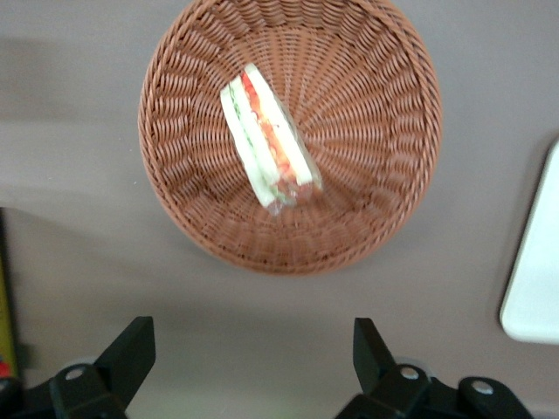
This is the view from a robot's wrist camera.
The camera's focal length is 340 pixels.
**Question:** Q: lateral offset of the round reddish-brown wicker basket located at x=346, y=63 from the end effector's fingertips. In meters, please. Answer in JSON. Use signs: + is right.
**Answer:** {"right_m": 0.078}

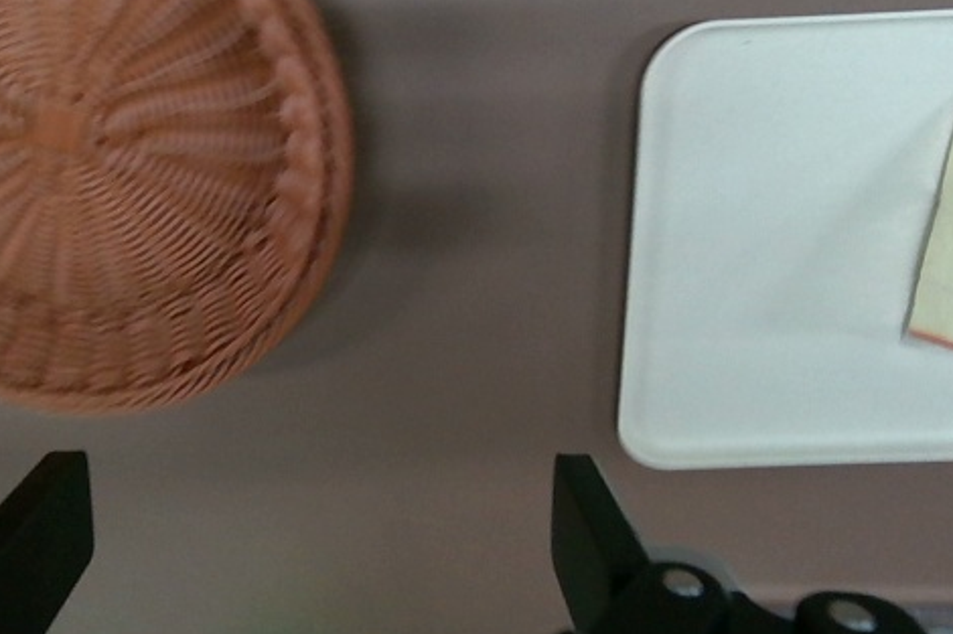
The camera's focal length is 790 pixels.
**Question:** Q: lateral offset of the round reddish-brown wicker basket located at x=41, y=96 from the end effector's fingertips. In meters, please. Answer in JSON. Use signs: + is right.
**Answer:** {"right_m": -0.158}

